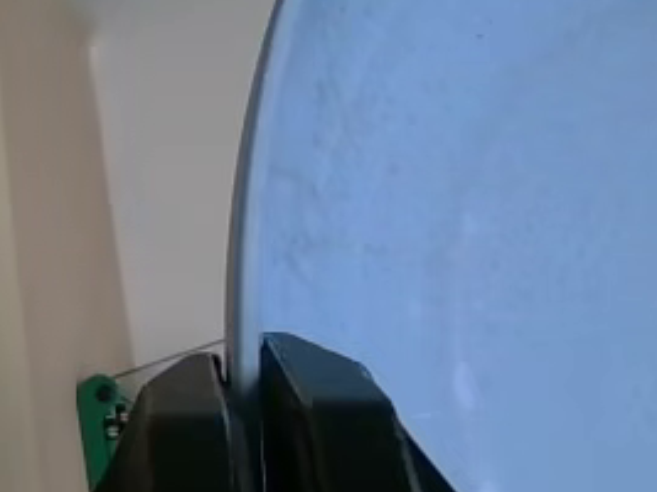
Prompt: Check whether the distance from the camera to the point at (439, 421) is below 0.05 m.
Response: No.

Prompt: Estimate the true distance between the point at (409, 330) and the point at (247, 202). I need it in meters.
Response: 0.032

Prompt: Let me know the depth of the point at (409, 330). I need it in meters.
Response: 0.119

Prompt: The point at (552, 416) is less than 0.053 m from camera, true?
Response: No.

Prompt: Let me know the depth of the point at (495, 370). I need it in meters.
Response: 0.125

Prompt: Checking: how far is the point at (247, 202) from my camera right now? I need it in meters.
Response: 0.096

